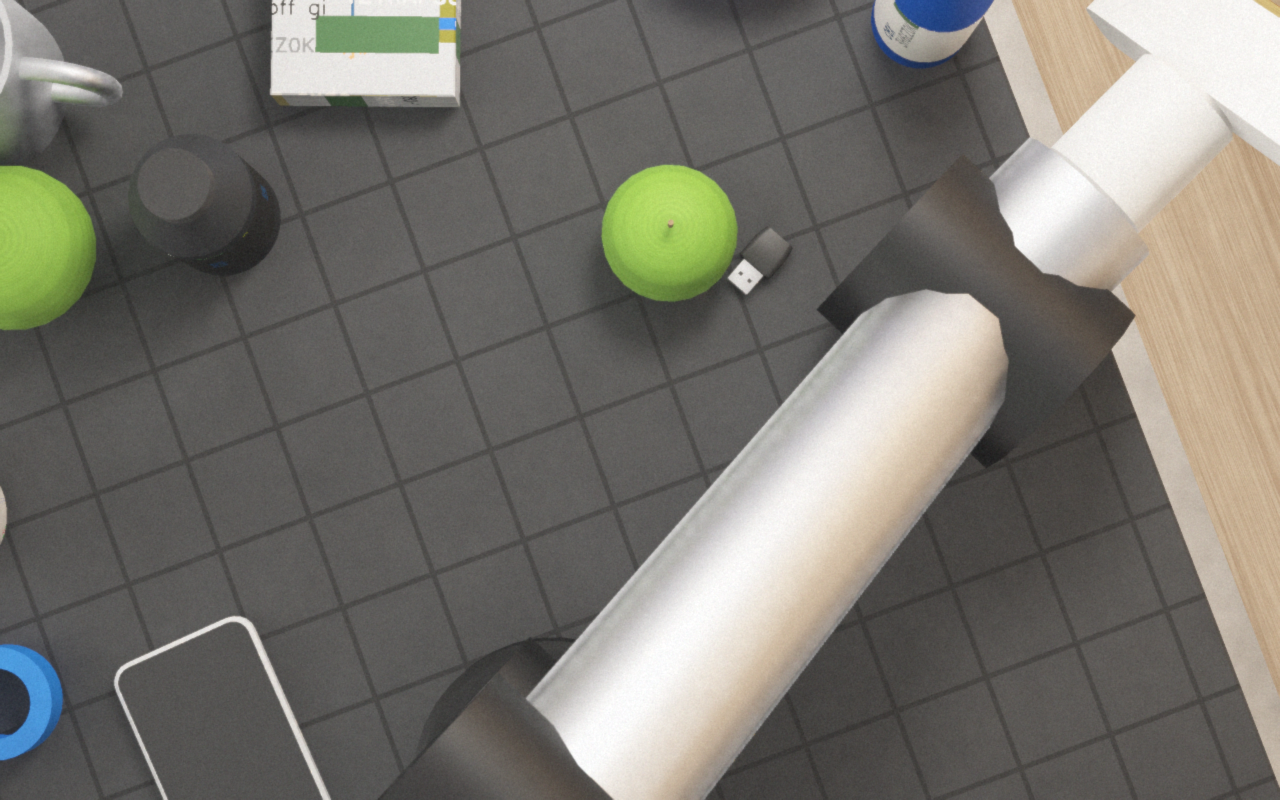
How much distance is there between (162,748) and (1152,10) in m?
0.55

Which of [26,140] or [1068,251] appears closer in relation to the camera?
[1068,251]

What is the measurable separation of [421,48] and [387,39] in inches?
0.63

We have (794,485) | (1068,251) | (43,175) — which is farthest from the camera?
(43,175)

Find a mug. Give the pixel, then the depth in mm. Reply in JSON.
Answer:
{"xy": [33, 89], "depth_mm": 966}

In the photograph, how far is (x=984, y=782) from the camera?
1.00 meters

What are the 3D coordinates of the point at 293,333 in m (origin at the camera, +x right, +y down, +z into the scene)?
(-0.161, -0.031, 1.015)

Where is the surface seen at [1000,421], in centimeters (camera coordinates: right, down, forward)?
(15.2, 0.9, 92.0)

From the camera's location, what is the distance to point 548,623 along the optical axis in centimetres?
100.9

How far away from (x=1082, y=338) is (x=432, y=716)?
1.082 ft

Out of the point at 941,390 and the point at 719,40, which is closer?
the point at 941,390

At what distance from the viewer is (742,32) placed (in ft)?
3.35

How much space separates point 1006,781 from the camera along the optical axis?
100.5 centimetres

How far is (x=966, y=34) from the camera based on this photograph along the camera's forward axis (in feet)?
3.17

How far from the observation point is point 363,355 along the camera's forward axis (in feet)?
3.33

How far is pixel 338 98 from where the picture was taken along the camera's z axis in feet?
3.28

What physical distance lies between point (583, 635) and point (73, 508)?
0.32 m

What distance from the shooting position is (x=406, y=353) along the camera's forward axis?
3.329ft
